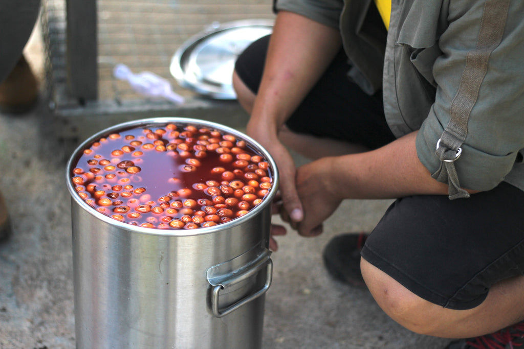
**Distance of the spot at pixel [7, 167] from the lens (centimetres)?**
Roughly 177.0 centimetres.

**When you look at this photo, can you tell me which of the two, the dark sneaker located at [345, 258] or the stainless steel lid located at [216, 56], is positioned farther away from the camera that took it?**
I'd go with the stainless steel lid.

